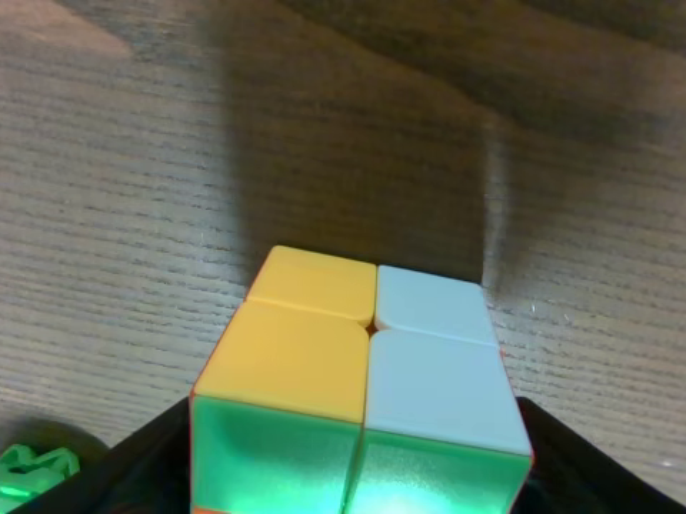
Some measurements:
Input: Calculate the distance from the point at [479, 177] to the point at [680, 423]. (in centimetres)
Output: 9.2 centimetres
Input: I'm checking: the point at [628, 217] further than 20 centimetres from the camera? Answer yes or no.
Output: no
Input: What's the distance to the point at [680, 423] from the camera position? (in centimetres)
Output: 12.3 centimetres
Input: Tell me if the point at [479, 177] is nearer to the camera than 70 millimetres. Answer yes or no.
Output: no
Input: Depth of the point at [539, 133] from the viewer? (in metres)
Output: 0.092 metres
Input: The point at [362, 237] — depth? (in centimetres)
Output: 10.6 centimetres
